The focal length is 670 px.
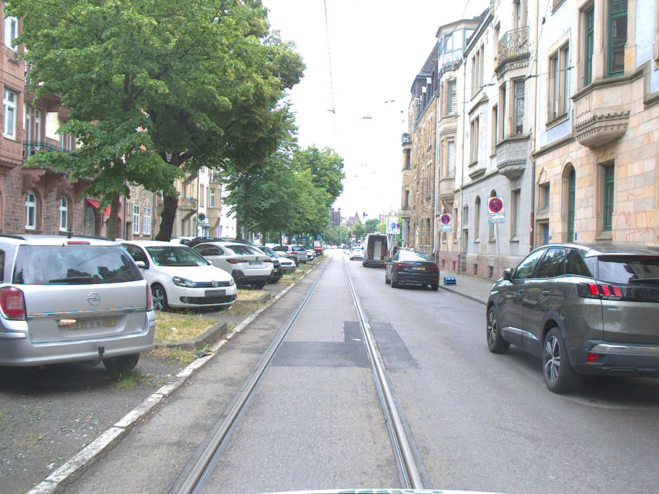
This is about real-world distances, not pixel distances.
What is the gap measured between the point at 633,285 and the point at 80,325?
5238 mm

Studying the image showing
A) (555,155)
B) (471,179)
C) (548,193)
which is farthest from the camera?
(471,179)

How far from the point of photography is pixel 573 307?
6.86 metres

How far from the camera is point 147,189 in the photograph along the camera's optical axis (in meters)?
11.9

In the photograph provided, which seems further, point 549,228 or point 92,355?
point 549,228

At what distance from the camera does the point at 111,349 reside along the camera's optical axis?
6.62 metres

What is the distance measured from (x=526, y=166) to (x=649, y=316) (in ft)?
62.7

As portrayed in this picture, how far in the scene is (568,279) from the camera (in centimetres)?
722

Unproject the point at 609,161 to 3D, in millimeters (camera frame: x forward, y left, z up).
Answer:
(17155, -7352, 2141)

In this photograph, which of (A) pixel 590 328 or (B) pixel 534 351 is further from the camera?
(B) pixel 534 351

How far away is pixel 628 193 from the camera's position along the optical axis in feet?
51.8

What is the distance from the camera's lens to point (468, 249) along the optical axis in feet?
116

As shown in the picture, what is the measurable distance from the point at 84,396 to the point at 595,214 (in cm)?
1504

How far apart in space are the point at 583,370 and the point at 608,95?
11.3 metres

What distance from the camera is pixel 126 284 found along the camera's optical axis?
6.85 meters

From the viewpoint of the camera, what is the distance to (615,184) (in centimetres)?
1715

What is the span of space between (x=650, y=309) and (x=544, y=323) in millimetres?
1648

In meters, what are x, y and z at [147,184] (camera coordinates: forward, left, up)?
(12.01, 3.25, 1.07)

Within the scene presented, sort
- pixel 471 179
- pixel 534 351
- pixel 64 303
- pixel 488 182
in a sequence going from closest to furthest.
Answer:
pixel 64 303 < pixel 534 351 < pixel 488 182 < pixel 471 179

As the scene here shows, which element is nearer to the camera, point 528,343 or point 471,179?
point 528,343

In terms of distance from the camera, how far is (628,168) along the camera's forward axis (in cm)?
1582

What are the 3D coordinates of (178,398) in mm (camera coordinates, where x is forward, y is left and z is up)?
(6489, 1458, -1391)

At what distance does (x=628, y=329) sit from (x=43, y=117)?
3360 cm
